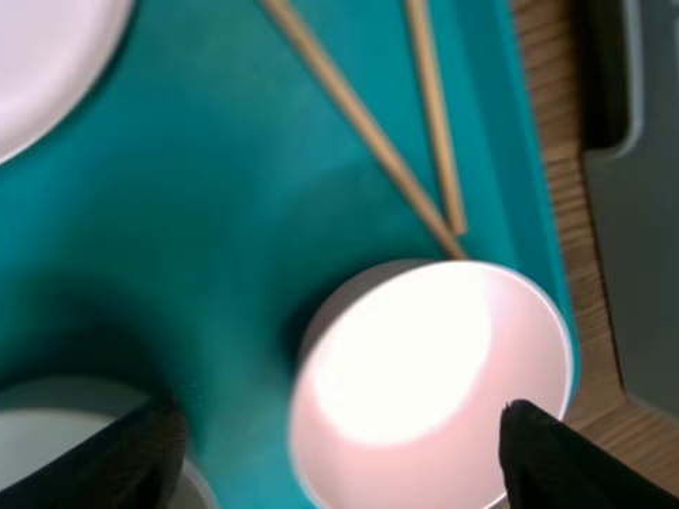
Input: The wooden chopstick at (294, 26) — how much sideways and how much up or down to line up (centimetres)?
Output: Left 1.8 cm, up 7.4 cm.
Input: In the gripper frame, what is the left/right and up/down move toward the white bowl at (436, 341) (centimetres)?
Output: Right 4.4 cm, down 6.3 cm.
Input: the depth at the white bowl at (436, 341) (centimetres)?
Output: 22.2 cm.
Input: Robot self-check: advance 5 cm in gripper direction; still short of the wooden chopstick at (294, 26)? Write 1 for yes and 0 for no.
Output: 1
